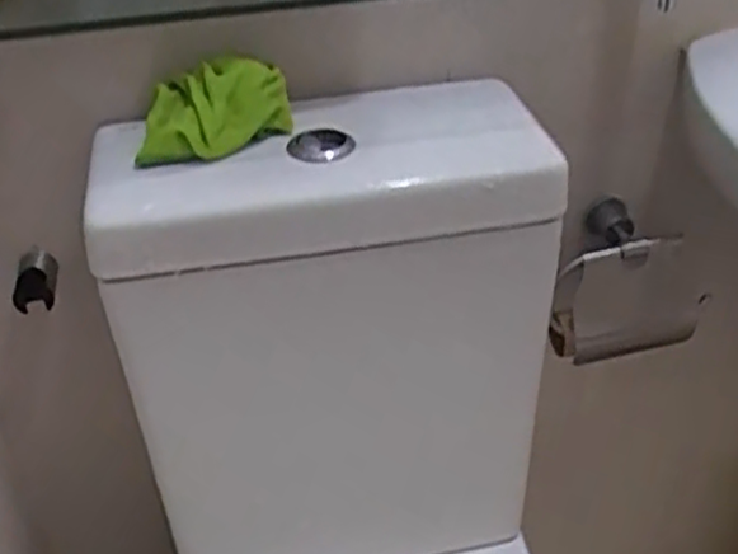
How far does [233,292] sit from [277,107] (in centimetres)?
13.4

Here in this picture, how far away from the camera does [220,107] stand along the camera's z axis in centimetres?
61.3

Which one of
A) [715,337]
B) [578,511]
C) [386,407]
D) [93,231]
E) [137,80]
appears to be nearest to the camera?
[93,231]

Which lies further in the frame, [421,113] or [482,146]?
[421,113]

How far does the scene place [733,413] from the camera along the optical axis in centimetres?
94.9

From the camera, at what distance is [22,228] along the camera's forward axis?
2.413 ft

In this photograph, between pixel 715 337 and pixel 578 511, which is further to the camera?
pixel 578 511

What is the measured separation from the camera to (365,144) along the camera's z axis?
64.5 cm

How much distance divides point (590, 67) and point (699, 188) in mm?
125

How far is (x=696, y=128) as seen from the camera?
0.633 meters

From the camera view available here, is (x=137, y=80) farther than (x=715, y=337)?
No

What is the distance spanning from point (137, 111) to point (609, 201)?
16.52 inches

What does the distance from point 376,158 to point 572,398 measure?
0.388 meters

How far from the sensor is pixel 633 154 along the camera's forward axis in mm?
751

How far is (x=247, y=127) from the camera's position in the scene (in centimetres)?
61.3

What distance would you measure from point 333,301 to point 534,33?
0.245m

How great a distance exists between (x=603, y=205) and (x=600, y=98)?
13.0 centimetres

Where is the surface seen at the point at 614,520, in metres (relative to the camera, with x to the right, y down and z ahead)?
(0.293, 0.291, 1.092)

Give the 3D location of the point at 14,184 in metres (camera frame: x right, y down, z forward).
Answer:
(-0.287, -0.075, 0.720)

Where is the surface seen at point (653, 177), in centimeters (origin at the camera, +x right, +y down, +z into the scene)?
(23.3, -8.2, 75.0)

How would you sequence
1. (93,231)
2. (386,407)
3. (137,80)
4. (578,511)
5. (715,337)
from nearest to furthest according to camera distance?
(93,231)
(137,80)
(386,407)
(715,337)
(578,511)

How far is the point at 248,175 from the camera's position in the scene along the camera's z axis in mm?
624

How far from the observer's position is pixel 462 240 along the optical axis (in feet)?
2.003
